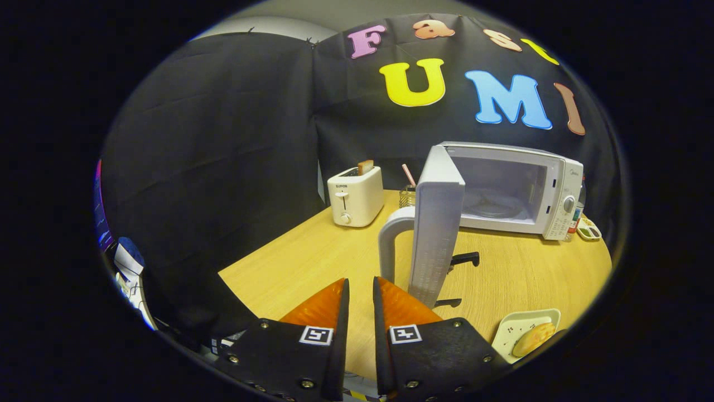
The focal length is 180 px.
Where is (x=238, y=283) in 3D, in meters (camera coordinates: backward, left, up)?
(-0.298, 0.270, -0.187)

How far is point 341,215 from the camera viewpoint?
52.7 cm

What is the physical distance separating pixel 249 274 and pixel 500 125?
38.93 inches

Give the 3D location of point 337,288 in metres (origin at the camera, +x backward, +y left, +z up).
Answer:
(-0.119, 0.018, -0.067)

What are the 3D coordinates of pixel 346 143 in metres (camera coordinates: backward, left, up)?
(-0.896, 0.085, 0.385)

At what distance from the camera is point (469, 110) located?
54.5cm

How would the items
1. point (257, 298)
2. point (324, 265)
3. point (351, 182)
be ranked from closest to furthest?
1. point (257, 298)
2. point (324, 265)
3. point (351, 182)

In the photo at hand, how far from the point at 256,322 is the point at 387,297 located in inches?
3.31

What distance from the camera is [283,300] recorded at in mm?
273

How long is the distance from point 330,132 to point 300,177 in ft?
1.063

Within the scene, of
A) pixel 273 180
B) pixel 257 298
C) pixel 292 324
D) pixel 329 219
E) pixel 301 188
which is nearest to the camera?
pixel 292 324

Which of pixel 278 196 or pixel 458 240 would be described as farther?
pixel 278 196

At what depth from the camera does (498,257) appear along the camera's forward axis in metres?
0.295

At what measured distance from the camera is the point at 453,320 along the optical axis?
0.220 ft

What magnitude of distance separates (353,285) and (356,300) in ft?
0.133

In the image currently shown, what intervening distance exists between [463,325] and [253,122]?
35.60 inches

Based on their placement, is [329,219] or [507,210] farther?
[329,219]

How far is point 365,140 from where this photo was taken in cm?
84.1

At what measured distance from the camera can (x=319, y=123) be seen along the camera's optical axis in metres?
0.906

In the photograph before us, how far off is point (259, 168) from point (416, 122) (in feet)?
2.377

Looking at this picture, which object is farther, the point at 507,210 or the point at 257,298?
the point at 507,210

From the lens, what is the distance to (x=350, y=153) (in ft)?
2.989

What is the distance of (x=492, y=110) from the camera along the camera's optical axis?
18.88 inches
